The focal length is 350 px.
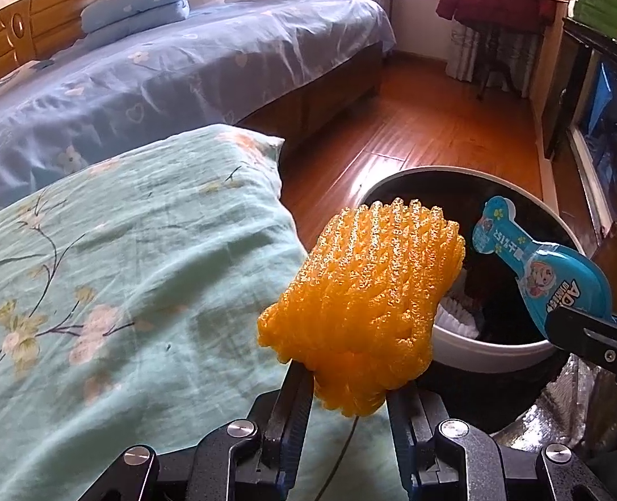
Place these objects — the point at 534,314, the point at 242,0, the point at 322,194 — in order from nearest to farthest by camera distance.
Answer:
the point at 534,314 → the point at 322,194 → the point at 242,0

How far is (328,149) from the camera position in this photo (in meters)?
1.256

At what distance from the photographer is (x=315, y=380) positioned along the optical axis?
0.099m

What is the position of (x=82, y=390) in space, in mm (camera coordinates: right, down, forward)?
(-127, 73, 152)

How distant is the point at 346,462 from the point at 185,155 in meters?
0.295

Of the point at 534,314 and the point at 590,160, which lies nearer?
the point at 534,314

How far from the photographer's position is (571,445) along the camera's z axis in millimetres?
314

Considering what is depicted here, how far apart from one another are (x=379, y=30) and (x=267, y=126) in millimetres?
868

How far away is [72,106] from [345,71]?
1043mm

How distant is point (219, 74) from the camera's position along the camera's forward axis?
67.3 cm

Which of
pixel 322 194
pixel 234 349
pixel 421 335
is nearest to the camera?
pixel 421 335

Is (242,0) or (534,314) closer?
(534,314)

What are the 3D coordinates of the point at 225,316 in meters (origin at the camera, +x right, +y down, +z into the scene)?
(-0.045, 0.035, 0.182)

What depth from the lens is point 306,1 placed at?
121.6cm

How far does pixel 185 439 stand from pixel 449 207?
0.305 meters

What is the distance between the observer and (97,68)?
1.667 ft

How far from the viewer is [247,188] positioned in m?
0.268

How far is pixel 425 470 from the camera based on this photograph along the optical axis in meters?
0.064

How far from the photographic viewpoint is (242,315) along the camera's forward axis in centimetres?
18.1

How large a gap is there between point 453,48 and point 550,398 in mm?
2232

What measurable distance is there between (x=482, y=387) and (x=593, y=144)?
0.836 m

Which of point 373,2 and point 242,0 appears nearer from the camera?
point 373,2

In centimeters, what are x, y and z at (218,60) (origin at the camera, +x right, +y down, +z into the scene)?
(-20.1, -40.9, 66.0)
